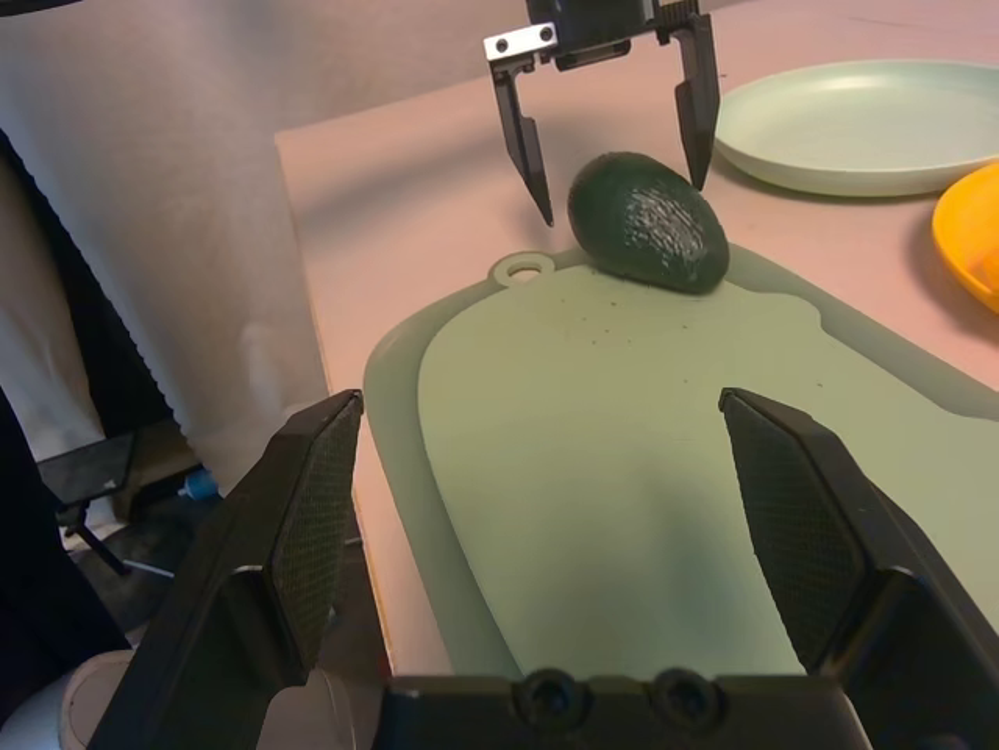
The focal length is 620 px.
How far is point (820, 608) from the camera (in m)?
0.086
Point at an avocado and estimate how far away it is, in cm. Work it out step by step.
Location: (647, 227)
Endpoints: (570, 195), (728, 248)
Size in the image = sqrt((728 - 570)^2 + (248 - 195)^2) = 167 px
Real size ≈ 8.8 cm
Depth = focal length * real size / size in the image = 620 * 8.8 / 167 = 32.7 cm
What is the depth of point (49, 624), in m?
0.521
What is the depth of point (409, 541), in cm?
23.0
